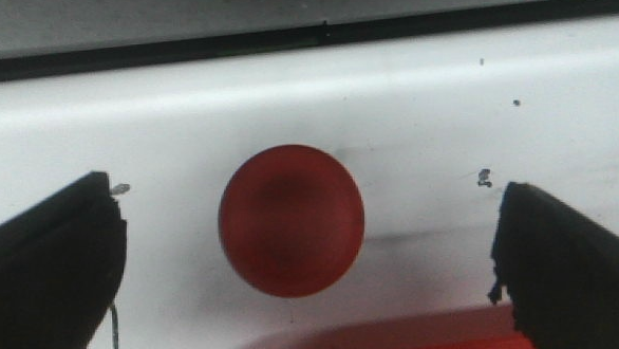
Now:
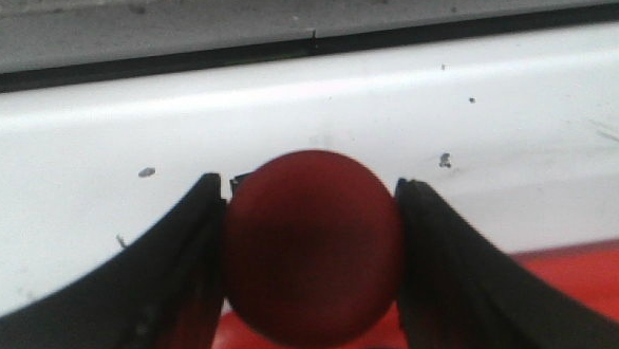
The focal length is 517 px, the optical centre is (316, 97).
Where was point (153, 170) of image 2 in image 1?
[128, 187]
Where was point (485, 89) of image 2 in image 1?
[532, 89]
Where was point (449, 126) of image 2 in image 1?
[488, 134]
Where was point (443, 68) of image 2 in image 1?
[481, 63]
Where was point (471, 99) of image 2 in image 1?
[515, 102]
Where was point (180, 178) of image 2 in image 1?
[164, 194]
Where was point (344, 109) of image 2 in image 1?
[362, 113]
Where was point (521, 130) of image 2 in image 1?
[574, 140]
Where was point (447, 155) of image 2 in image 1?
[487, 172]
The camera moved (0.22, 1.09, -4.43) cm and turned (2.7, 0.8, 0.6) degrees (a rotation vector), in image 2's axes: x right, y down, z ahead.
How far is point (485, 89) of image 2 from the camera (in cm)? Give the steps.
In image 1: (532, 89)
Lens distortion: small
With the camera's turn undone = (532, 89) rotated by (-2.7, -0.8, -0.6) degrees = (524, 111)
Parallax in x = 524 - 485 = 39 px
Pixels from centre = 524 - 316 = 208 px
Depth = (focal length · move right - pixels from centre · move ahead) / parallax = (517 · 0.22 - 208 · (-4.43)) / 39 = (113.74 - (-921.44)) / 39 = 1035.18 / 39 = 26.5 cm
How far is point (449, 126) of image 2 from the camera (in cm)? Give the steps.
In image 1: (488, 134)
Lens distortion: small
With the camera's turn undone = (488, 134) rotated by (-2.7, -0.8, -0.6) degrees = (481, 157)
Parallax in x = 481 - 449 = 32 px
Pixels from centre = 481 - 316 = 165 px
Depth = (focal length · move right - pixels from centre · move ahead) / parallax = (517 · 0.22 - 165 · (-4.43)) / 32 = (113.74 - (-730.95)) / 32 = 844.69 / 32 = 26.4 cm
